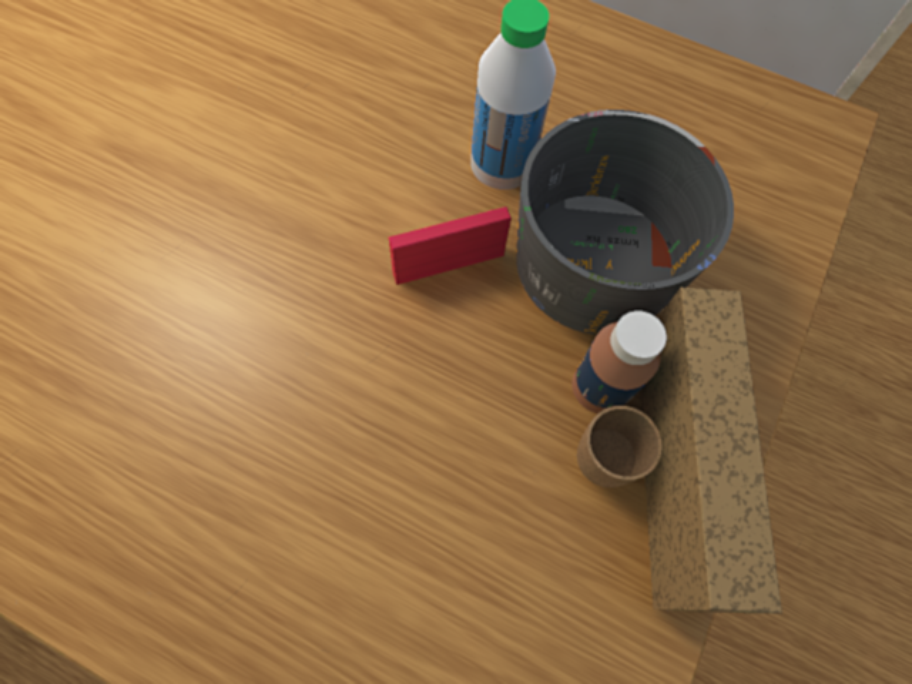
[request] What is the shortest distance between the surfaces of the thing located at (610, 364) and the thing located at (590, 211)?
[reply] 1.4 cm
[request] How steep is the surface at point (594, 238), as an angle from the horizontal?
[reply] 0°
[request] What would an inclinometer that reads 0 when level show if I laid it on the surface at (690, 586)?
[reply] 90°
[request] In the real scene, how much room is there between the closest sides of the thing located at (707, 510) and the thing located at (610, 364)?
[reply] 0.7 cm
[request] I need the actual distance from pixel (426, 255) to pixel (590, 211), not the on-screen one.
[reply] 15.0 cm
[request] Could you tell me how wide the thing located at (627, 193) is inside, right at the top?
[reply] 13.4 cm
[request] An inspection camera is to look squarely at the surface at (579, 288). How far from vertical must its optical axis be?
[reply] 86°
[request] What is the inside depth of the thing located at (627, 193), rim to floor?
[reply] 8.8 cm
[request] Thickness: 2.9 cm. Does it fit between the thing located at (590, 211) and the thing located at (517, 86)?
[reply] Nope
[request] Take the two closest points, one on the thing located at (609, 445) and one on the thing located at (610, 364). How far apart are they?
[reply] 0.7 cm
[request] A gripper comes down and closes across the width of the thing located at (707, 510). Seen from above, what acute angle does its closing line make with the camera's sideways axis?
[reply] 2°
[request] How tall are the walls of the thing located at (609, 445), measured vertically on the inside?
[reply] 4.3 cm
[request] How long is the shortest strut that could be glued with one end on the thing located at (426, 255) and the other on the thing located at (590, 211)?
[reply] 0.5 cm
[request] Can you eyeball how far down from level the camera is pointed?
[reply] 68°
